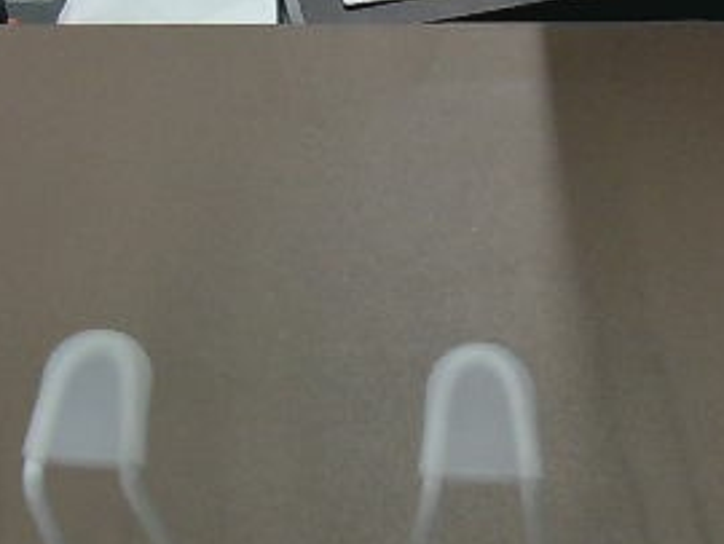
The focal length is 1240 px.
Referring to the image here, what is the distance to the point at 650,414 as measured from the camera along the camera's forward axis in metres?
0.388

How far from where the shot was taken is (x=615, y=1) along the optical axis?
1.803 ft

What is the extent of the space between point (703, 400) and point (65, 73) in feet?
0.867

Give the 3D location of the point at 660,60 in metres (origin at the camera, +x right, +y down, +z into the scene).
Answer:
(0.114, -0.081, 0.470)

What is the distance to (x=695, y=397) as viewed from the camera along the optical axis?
39.0cm

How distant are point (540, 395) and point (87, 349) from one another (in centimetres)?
20.3

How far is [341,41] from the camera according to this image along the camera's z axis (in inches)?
18.98

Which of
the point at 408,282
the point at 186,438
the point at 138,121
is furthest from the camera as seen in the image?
the point at 138,121

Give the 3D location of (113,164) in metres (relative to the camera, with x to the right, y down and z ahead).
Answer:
(-0.089, -0.038, 0.451)

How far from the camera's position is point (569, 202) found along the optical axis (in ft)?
1.426

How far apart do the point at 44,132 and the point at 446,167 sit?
0.148 meters

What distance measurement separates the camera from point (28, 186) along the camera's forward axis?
0.447m

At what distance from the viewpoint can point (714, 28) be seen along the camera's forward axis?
47.9 cm

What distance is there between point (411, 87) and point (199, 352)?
0.134 meters

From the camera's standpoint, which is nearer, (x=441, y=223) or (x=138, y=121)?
(x=441, y=223)

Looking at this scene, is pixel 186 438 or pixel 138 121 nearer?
pixel 186 438

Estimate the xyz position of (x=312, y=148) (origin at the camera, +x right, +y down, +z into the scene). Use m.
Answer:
(-0.018, -0.045, 0.453)

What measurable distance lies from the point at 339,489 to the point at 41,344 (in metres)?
0.112

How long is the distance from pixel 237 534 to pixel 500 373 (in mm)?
174

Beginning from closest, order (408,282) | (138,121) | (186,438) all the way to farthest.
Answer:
(186,438) < (408,282) < (138,121)

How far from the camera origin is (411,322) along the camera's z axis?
409 mm

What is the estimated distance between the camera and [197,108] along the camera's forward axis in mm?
465
